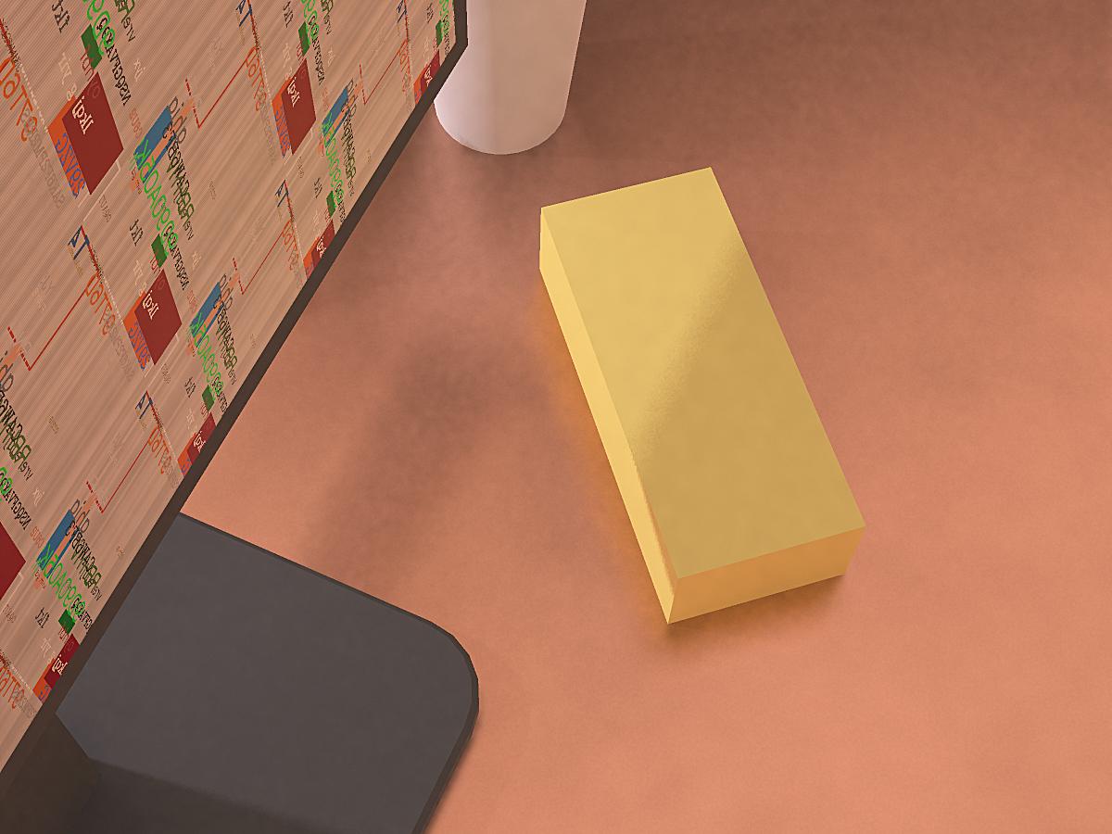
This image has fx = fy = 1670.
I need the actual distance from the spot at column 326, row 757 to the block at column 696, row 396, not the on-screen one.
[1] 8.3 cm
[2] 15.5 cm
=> 2
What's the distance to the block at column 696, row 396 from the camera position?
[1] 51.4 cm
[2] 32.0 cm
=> 1
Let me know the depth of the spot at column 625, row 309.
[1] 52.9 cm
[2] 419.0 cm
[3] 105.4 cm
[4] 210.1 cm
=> 1
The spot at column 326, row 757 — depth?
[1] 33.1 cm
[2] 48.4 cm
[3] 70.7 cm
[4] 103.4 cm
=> 2
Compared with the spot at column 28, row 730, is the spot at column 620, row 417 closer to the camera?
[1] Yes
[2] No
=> 2
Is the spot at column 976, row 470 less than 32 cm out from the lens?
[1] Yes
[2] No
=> 2
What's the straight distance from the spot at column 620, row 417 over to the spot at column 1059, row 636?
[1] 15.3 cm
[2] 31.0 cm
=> 1
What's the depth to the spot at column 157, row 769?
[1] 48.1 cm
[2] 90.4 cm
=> 1
